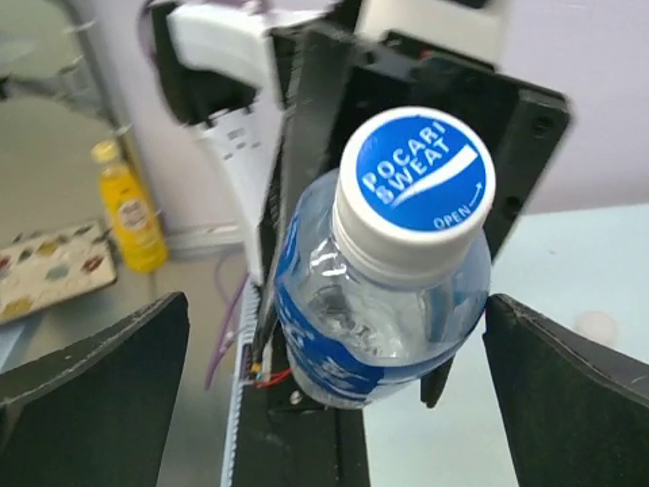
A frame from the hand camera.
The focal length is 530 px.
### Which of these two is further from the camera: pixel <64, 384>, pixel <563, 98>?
pixel <563, 98>

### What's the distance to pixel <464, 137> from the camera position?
3.8 inches

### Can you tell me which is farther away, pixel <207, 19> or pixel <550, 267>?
pixel <550, 267>

